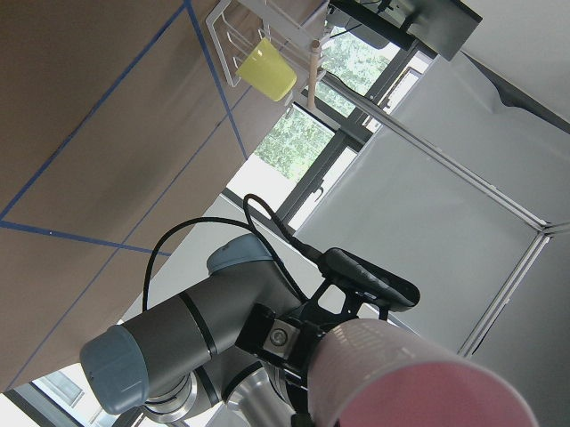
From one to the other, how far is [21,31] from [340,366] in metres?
0.434

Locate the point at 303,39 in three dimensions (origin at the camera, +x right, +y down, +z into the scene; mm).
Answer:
(27, -271, 635)

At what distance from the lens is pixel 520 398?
147 millimetres

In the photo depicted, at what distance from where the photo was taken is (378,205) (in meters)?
2.575

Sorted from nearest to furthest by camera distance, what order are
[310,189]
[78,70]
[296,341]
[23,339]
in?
1. [296,341]
2. [78,70]
3. [23,339]
4. [310,189]

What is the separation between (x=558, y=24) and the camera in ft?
6.976

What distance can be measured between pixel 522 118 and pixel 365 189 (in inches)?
46.21

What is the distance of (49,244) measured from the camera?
681mm

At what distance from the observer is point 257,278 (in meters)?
0.477

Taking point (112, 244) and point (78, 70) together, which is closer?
point (78, 70)

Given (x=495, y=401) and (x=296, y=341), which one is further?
(x=296, y=341)

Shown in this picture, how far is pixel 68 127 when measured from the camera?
1.783 feet

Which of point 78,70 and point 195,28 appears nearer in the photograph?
point 78,70

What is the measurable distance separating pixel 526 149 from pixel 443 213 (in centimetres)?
75.0

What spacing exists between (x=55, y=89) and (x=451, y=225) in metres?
2.453

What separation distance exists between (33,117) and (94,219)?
1.015 feet

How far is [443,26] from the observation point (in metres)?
1.027

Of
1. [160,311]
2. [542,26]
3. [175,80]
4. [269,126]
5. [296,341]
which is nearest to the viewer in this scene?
[296,341]

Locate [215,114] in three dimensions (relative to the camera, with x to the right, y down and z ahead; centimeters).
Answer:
(-15.6, -22.6, 92.1)

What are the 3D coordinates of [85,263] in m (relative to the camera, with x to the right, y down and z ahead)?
(-0.406, 0.097, 0.839)

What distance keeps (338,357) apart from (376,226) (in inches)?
96.27

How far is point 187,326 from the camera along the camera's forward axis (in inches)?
16.57

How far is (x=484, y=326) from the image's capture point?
1.279 metres
